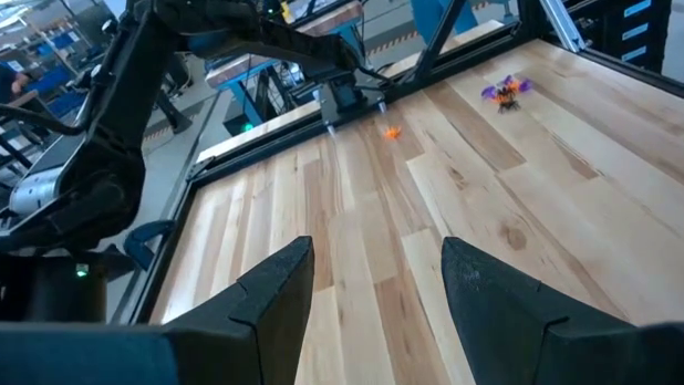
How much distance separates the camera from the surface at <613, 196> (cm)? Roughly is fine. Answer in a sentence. The camera sees the surface at <613, 196> at a depth of 34 centimetres.
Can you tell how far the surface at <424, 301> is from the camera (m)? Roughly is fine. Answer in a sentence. The surface at <424, 301> appears at a camera distance of 0.35 metres.
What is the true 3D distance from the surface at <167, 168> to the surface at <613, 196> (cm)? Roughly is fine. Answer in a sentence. The distance of the surface at <167, 168> from the surface at <613, 196> is about 368 centimetres.
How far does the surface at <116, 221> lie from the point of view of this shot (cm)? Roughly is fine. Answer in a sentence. In this image, the depth of the surface at <116, 221> is roughly 26 centimetres.
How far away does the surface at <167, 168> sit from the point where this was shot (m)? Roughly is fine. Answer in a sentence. From where the picture was taken, the surface at <167, 168> is about 3.46 metres away.
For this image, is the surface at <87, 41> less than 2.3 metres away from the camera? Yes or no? no
